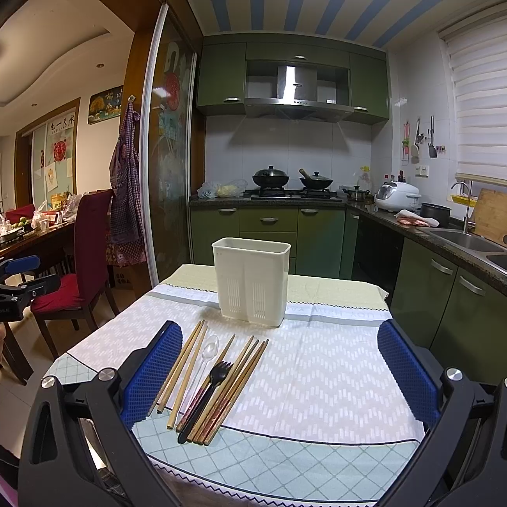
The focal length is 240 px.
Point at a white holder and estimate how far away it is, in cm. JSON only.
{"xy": [250, 280], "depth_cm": 44.2}
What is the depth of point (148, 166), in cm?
111.7
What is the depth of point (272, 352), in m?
0.40
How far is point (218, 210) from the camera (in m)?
1.85
